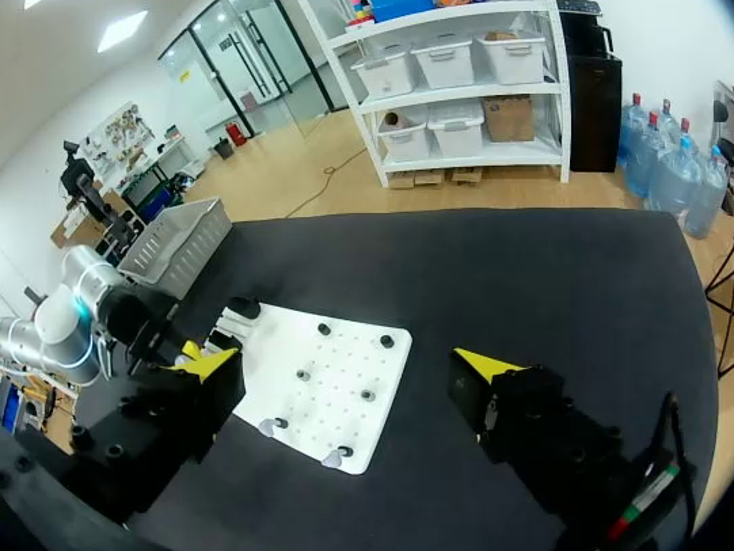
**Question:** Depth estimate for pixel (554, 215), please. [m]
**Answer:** 0.318 meters

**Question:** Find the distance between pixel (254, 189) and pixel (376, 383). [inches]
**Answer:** 108.1 inches

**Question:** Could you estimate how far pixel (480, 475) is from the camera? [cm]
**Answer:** 18.6 centimeters

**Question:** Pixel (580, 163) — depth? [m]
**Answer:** 1.248 meters

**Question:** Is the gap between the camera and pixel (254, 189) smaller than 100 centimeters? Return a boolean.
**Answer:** false

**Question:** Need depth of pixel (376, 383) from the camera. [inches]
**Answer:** 10.8 inches

